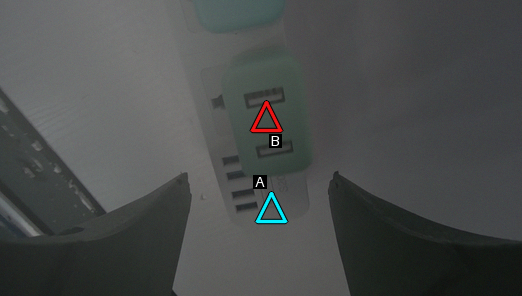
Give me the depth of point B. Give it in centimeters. 8.5
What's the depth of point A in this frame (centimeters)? 15.4
